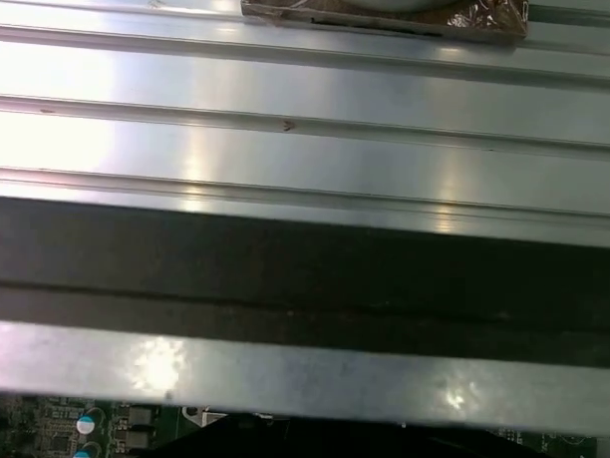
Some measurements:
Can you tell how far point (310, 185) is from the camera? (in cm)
21.7 centimetres from the camera.
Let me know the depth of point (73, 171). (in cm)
Close to 21.2 centimetres.
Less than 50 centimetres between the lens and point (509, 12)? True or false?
True.
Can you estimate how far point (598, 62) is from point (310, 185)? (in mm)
Around 178 millimetres, point to point.
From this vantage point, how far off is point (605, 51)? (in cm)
Point (605, 51) sits about 22.4 centimetres away.
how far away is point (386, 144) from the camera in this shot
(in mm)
Roughly 219 millimetres from the viewpoint.
